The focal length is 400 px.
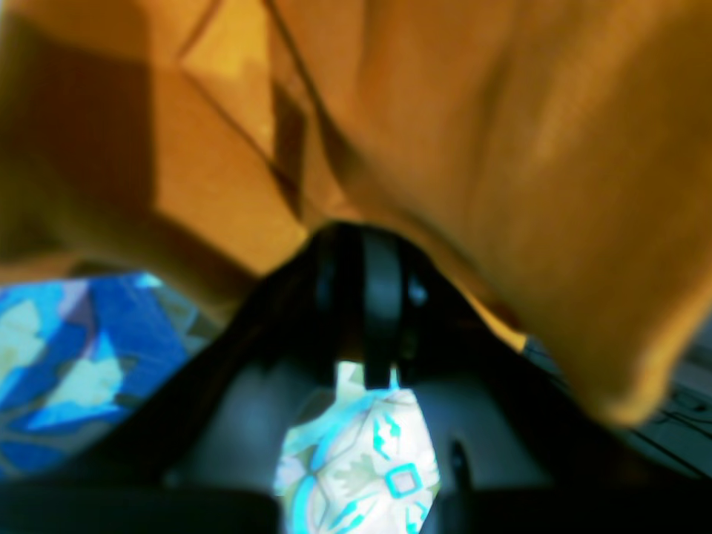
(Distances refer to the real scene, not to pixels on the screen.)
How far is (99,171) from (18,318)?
1.27 inches

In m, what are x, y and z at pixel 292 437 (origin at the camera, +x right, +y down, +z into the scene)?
(-0.018, 0.048, 0.113)

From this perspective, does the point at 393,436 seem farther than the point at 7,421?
Yes

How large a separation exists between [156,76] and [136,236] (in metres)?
0.031

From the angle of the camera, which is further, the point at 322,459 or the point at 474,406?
the point at 322,459

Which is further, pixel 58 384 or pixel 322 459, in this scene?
pixel 322 459

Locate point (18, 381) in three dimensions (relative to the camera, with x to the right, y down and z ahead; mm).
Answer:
(-67, 23, 81)

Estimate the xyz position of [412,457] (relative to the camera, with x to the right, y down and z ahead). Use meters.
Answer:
(0.020, 0.068, 0.141)

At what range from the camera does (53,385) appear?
83mm

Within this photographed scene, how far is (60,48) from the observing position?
0.069m

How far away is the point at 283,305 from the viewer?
7.6cm

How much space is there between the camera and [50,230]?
73 mm

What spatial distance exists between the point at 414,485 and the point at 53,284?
0.425ft

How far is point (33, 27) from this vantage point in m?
0.066

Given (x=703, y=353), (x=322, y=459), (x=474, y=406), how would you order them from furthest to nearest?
(x=703, y=353), (x=322, y=459), (x=474, y=406)

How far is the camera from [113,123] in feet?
0.244

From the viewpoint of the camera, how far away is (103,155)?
0.244 ft

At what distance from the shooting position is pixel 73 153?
0.071 meters

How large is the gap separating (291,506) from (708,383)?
6.91 inches

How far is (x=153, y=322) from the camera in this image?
88 mm

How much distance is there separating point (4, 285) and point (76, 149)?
0.094ft

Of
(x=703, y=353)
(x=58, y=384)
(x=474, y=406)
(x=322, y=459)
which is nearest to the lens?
(x=474, y=406)

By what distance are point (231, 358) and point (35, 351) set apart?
0.153ft
